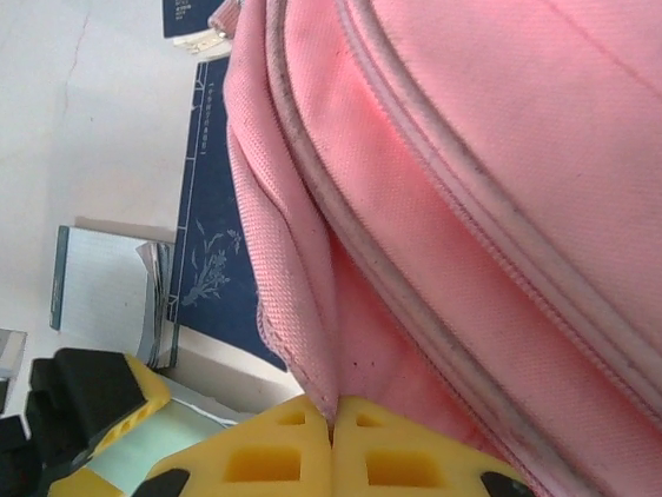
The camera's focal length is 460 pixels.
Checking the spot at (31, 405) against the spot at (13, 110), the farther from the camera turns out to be the spot at (13, 110).
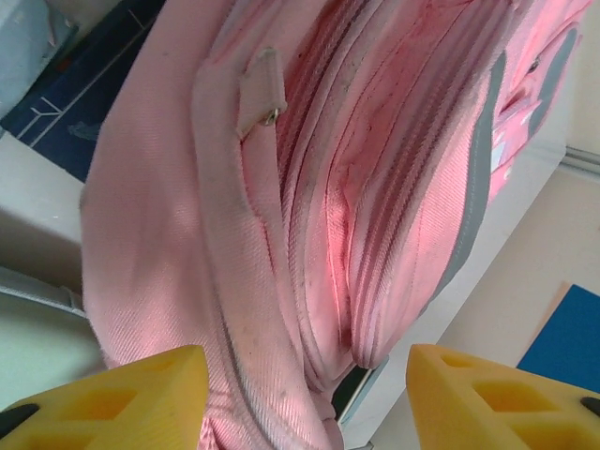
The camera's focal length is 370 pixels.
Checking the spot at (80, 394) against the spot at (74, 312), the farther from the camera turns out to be the spot at (74, 312).
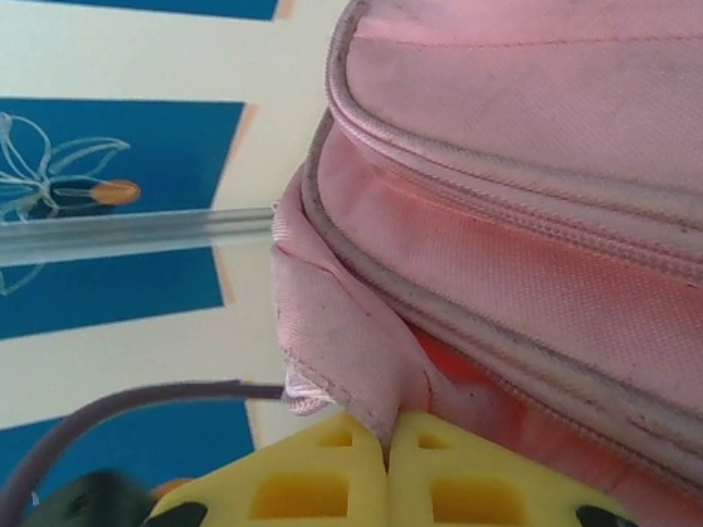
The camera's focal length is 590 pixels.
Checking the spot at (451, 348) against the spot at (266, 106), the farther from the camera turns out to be the spot at (266, 106).
